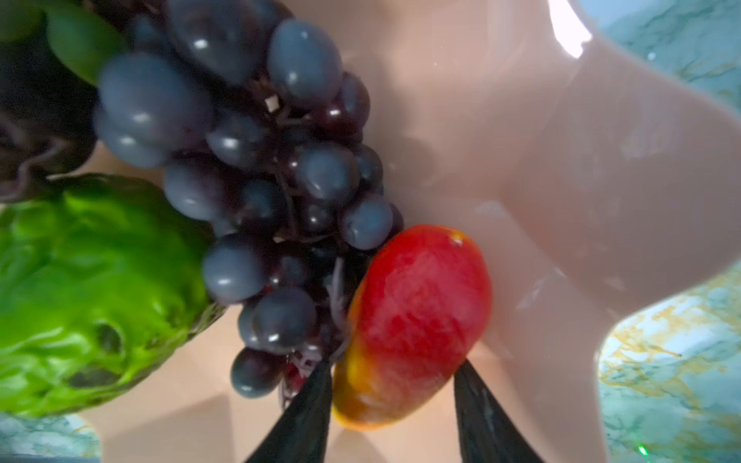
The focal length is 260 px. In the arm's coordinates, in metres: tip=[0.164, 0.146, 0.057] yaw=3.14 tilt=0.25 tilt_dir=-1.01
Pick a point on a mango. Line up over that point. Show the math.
Mango: pixel (413, 321)
Going straight down, the gripper lands at: (388, 372)
Gap right in the picture ≈ 0.009 m
Gap up in the picture ≈ 0.029 m
Picture right, in the arm's axes = (cos(yaw), sin(yaw)) = (cos(3.14), sin(3.14)) = (-1.000, 0.002)
Picture up, in the arm's axes = (-sin(yaw), cos(yaw)) = (-0.002, -1.000)
Move = gap right × picture right + gap up × picture up = 0.009 × (-1.000, 0.002) + 0.029 × (-0.002, -1.000) = (-0.009, -0.029) m
New position = tip + move = (0.164, 0.146) + (-0.009, -0.029) = (0.155, 0.117) m
Distance to move = √((-0.009)² + (-0.029)²) = 0.030 m
Lined up before the move (within 0.02 m)? 0.030 ≥ 0.02, so no
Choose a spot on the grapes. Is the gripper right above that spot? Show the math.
Grapes: pixel (260, 160)
Going straight down, the gripper lands at: (388, 372)
Gap right in the picture ≈ -0.034 m
Gap up in the picture ≈ 0.071 m
Picture right, in the arm's axes = (cos(yaw), sin(yaw)) = (cos(3.14), sin(3.14)) = (-1.000, 0.002)
Picture up, in the arm's axes = (-sin(yaw), cos(yaw)) = (-0.002, -1.000)
Move = gap right × picture right + gap up × picture up = -0.034 × (-1.000, 0.002) + 0.071 × (-0.002, -1.000) = (0.034, -0.071) m
New position = tip + move = (0.164, 0.146) + (0.034, -0.071) = (0.198, 0.075) m
Distance to move = √(0.034² + (-0.071)²) = 0.079 m
Lined up (within 0.02 m)? 0.079 ≥ 0.02, so no
